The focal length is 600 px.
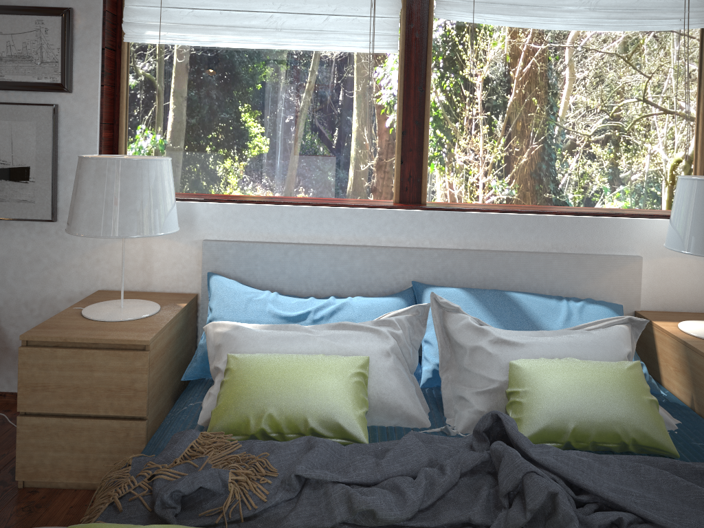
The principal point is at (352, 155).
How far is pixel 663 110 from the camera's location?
8.88 feet

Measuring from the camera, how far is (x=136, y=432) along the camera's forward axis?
197cm

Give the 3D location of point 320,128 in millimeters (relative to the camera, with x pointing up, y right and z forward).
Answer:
(122, -145, 2716)

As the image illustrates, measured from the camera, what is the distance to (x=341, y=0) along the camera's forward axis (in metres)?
2.68

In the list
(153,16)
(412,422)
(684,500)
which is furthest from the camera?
(153,16)

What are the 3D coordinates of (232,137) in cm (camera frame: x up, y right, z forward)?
(8, -54, 272)

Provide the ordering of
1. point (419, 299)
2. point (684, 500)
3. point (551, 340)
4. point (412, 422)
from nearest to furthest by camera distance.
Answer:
point (684, 500) → point (412, 422) → point (551, 340) → point (419, 299)

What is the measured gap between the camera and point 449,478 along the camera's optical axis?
134 cm

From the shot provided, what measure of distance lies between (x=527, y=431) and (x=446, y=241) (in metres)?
0.95

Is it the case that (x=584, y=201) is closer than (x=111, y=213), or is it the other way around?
(x=111, y=213)

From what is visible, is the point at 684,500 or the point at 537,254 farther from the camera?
the point at 537,254

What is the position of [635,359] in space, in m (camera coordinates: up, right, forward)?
(-0.77, 1.07, 2.25)

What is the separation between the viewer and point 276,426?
5.63 ft

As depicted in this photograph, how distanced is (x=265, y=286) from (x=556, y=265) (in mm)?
1239

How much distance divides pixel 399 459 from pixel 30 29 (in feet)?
7.34

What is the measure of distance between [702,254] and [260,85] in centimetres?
188

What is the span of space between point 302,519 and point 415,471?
0.91ft

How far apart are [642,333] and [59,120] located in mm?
2614

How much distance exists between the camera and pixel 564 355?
197 centimetres

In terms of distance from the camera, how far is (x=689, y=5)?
2641mm

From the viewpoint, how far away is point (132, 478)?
1490 millimetres

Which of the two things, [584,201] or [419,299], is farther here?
[584,201]

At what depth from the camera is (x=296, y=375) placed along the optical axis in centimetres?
181
